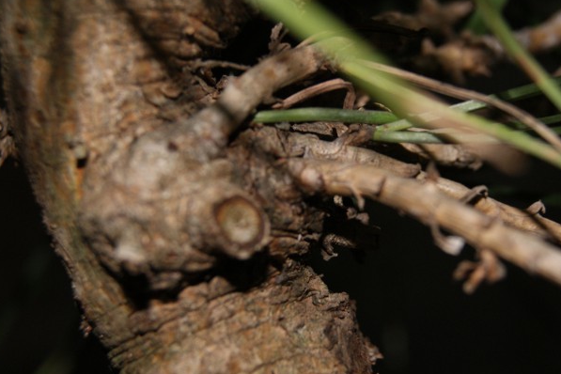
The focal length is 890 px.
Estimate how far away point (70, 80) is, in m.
0.128
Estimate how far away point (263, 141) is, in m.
0.131
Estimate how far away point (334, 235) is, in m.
0.145
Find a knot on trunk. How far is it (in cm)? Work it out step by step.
Position in the image: (168, 211)
Endpoints: (82, 198), (270, 226)
Span in pixels = √((270 − 82)² + (226 − 198)²) = 190 px
True span ≈ 2.6 cm
Depth = focal length × true span / span in pixels = 890 × 2.6 / 190 = 12.2 cm
